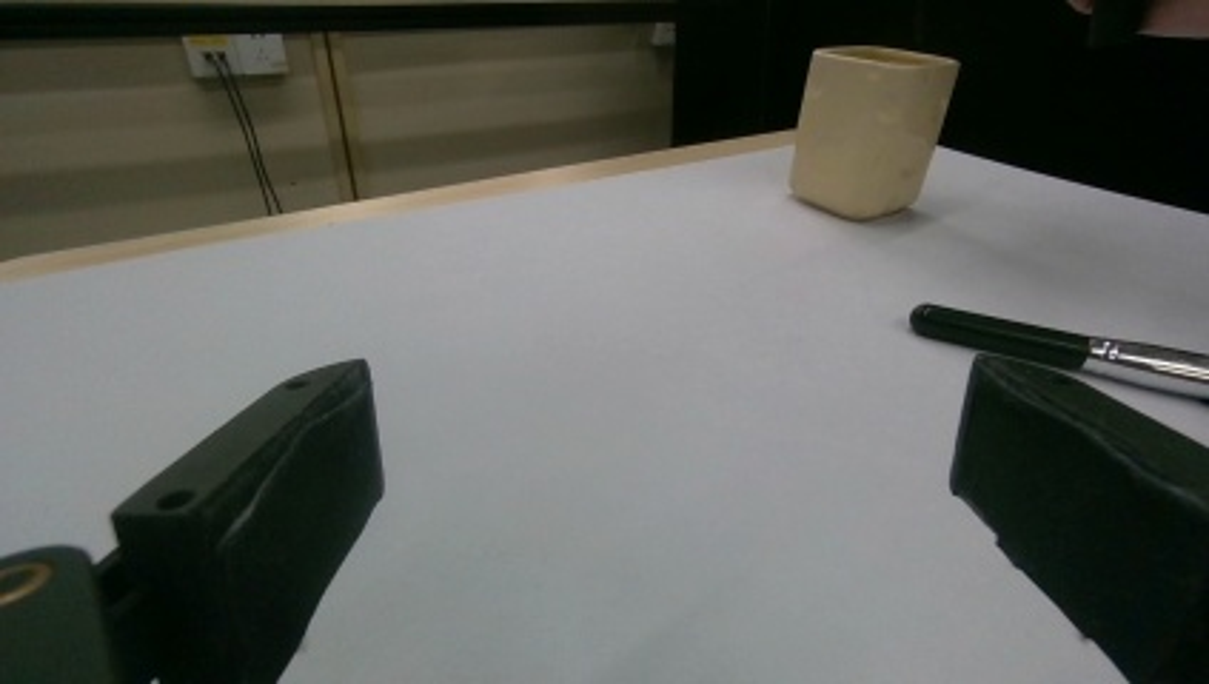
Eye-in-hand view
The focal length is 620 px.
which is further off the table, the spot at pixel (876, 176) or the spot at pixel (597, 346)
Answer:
The spot at pixel (876, 176)
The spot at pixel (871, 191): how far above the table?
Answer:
About 0.026 metres
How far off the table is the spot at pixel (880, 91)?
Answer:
About 0.093 metres
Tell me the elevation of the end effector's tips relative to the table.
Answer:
About 0.098 metres
